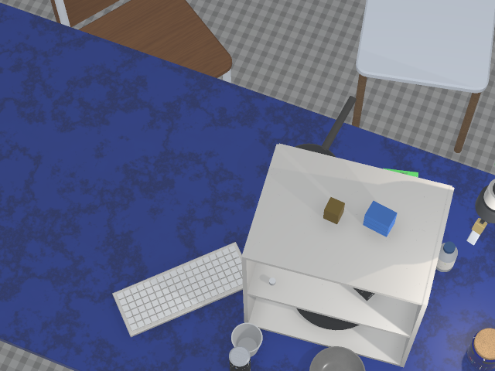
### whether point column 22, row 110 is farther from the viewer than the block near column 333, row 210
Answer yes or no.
Yes.

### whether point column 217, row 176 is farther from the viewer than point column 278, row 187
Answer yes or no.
Yes.

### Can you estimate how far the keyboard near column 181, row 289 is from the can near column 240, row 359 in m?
0.30

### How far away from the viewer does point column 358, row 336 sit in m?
2.97

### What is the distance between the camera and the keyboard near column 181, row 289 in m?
3.03

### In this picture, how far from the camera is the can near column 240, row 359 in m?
2.82

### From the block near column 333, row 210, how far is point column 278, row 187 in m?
0.15

